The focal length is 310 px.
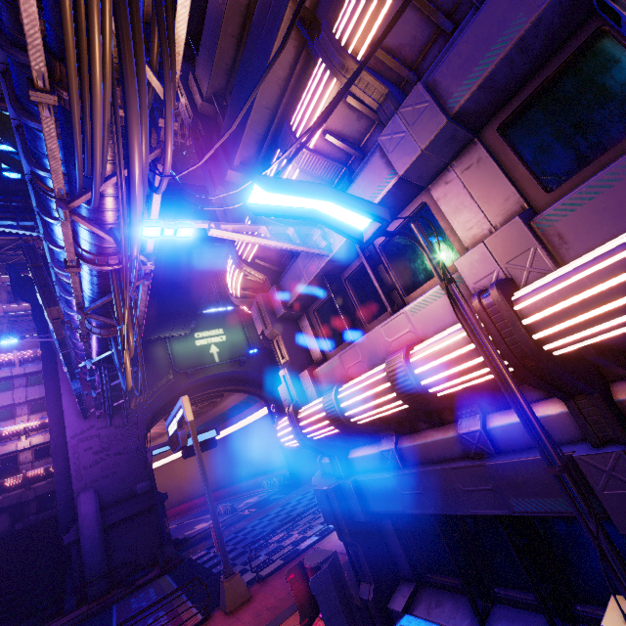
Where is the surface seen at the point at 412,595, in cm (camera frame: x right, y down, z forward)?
(187, 530, 588)

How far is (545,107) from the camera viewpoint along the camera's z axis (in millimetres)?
3750

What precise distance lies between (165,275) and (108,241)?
1099cm

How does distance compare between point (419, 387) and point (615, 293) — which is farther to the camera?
point (419, 387)

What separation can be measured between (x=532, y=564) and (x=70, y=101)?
367 inches

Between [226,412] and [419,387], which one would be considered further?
[226,412]

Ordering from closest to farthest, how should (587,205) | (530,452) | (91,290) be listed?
(587,205)
(530,452)
(91,290)

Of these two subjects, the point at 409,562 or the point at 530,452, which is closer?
the point at 530,452

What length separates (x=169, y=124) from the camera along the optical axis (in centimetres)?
472

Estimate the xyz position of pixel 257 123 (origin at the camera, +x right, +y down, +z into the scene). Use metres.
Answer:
(-1.44, -4.93, 8.16)

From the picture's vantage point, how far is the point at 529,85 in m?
3.70

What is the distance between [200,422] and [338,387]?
43.7m

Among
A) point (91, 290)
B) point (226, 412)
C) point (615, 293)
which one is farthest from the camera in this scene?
point (226, 412)

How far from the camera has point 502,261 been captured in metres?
3.57

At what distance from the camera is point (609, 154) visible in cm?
324

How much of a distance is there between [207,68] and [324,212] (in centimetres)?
991

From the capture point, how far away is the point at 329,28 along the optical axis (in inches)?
181

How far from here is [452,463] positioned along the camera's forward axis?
4.73 meters

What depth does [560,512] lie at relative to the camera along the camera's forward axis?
11.6 feet

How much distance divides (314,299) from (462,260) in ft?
13.4

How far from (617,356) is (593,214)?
1489 millimetres

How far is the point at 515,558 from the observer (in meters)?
4.14

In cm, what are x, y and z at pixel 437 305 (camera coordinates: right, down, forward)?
(177, -10, 443)
